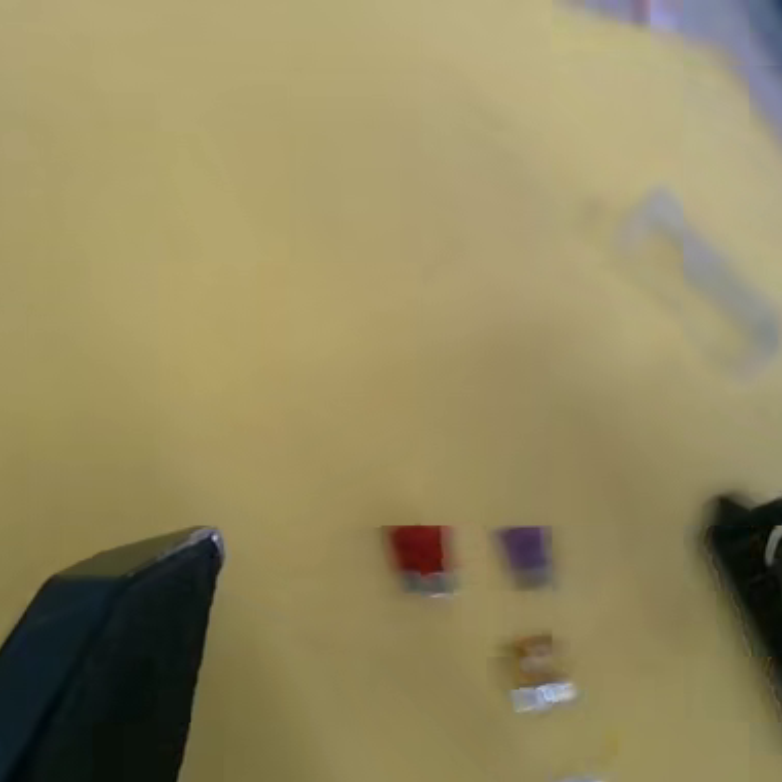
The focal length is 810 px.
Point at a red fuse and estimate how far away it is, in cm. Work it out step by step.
Location: (417, 544)
Endpoints: (417, 526), (422, 592)
Size in pixels = √((422 − 417)² + (592 − 526)²) = 66 px
True size ≈ 1.7 cm
Distance from the camera = focal length × true size / size in pixels = 810 × 1.7 / 66 = 20.9 cm
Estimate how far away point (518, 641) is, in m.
0.22
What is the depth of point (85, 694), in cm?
6.3
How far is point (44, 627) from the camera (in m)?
0.07
